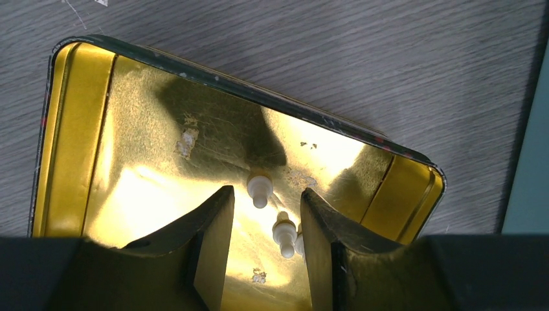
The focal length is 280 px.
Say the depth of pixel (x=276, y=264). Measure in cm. 19.3 cm
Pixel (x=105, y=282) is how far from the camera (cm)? 4.0 cm
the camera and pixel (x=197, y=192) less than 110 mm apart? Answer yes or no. No
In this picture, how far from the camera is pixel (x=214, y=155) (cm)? 16.7 cm
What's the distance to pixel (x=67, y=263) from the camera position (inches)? 1.3 in
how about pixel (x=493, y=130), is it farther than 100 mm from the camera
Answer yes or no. Yes
